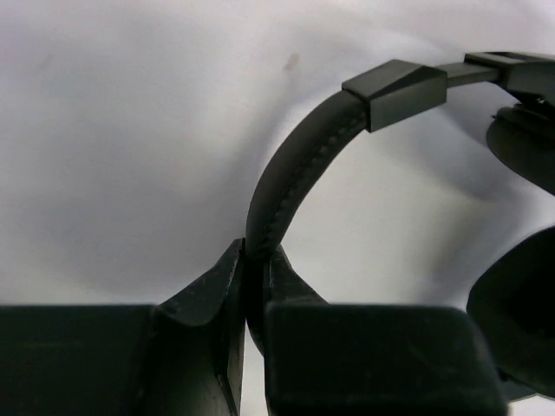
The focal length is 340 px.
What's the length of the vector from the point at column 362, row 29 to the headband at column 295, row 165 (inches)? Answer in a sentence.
My estimate is 2.9 in.

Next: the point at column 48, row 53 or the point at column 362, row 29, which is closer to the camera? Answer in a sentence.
The point at column 48, row 53 is closer to the camera.

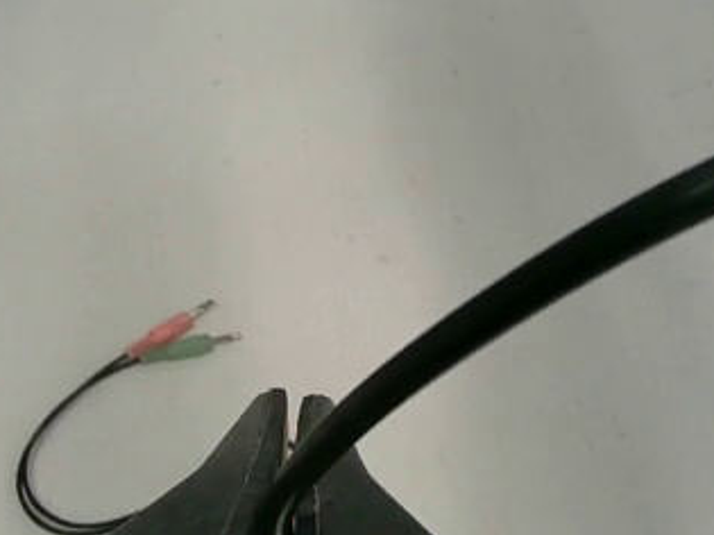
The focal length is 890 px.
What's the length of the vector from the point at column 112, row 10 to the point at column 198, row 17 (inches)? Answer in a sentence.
My estimate is 2.0 in.

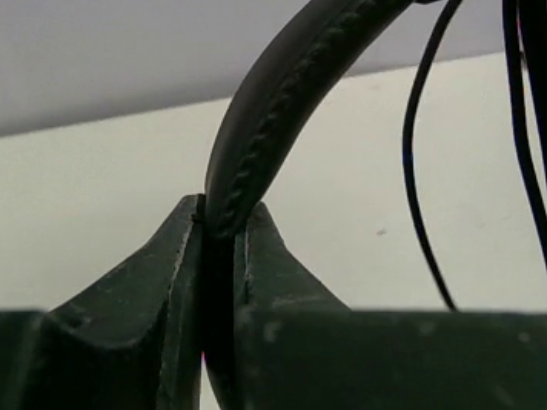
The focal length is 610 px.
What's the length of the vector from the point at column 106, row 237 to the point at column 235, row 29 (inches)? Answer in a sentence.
My estimate is 10.5 in.

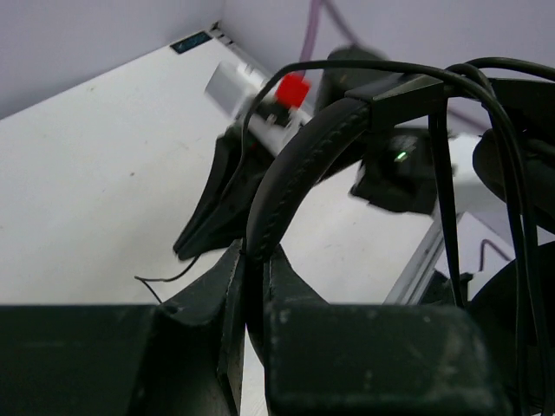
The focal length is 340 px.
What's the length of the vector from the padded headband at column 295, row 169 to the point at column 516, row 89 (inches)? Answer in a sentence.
My estimate is 3.6 in.

